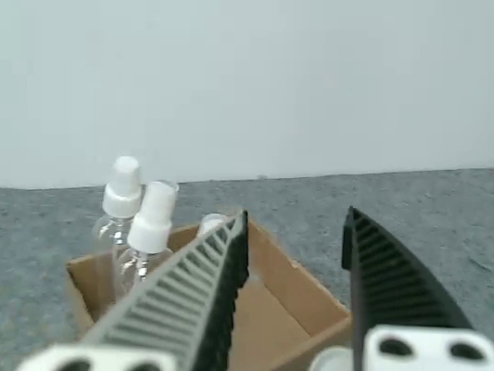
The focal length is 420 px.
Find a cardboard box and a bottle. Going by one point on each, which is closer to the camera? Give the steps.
Cardboard box: pixel (288, 317), depth ≈ 36.5 cm
Bottle: pixel (121, 199), depth ≈ 27.3 cm
Compare the depths: 27.3 < 36.5
Closer to the camera: bottle
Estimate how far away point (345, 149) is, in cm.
62.4
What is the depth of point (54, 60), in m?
0.434
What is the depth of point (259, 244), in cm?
39.2
